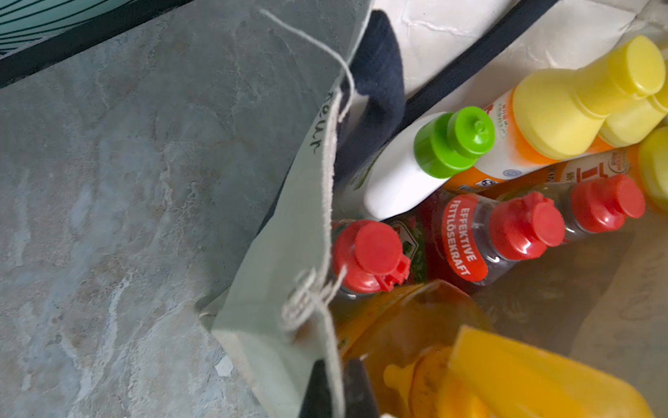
(1) how far between the white green-capped bottle seen at x=430, y=159 and pixel x=392, y=193
Reply in plain English.
Solution: About 3.3 centimeters, straight-line.
(2) Can you tell how far pixel x=77, y=239 is from the camera? Reply in plain English.
Solution: Depth: 28.3 centimeters.
(3) how far apart pixel x=30, y=199 and pixel x=146, y=61
Reply in plain English.
Solution: About 15.8 centimeters.
(4) Distance from pixel x=77, y=239 to pixel x=2, y=353? Reply in plain English.
Solution: Estimated: 8.9 centimeters.
